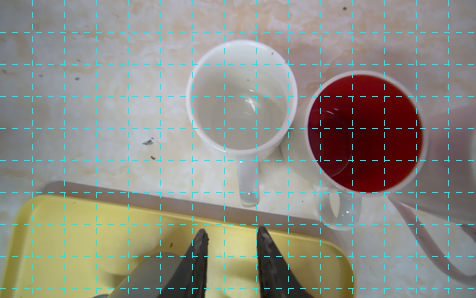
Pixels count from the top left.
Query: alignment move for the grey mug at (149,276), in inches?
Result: 3.0 inches to the left and 3.3 inches down.
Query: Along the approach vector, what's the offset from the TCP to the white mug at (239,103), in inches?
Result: 5.7 inches along the approach axis.
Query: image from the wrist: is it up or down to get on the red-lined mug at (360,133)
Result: Camera frame says up.
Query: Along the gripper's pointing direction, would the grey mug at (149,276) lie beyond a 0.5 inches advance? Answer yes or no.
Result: Yes
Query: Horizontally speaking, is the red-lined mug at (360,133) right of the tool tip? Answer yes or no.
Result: Yes
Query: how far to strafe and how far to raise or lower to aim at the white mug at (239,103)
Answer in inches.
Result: Move the gripper 0.3 inches to the right and 1.5 inches up.
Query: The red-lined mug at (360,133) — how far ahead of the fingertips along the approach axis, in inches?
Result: About 3.8 inches.
